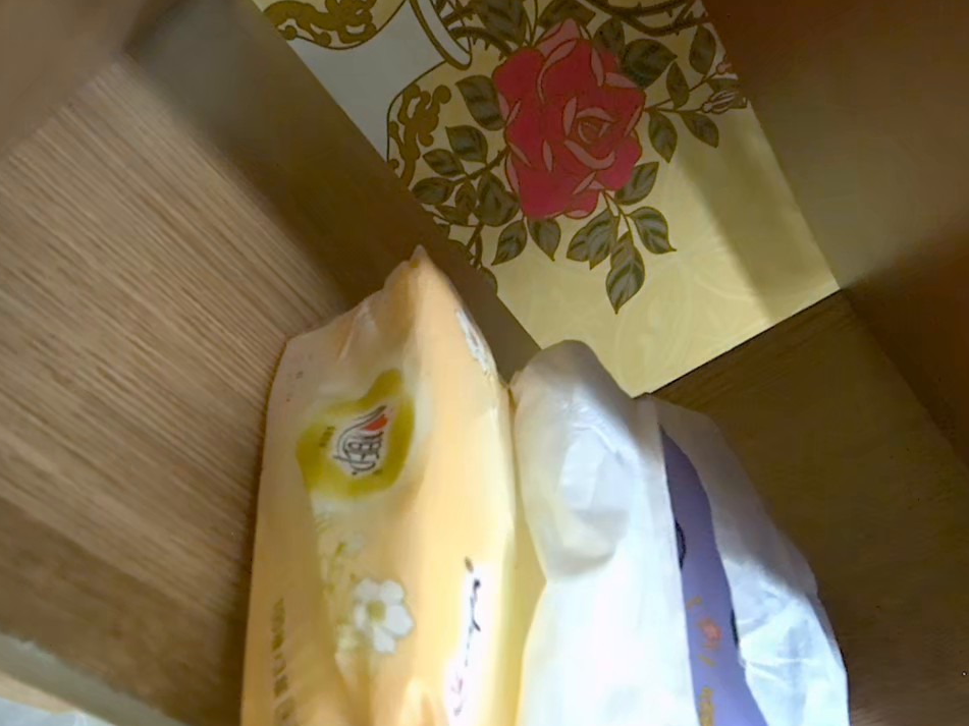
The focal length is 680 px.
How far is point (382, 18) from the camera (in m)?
0.463
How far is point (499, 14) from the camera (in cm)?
45.6
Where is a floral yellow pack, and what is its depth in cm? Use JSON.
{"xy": [376, 645], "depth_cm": 9.6}
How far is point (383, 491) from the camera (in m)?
0.117
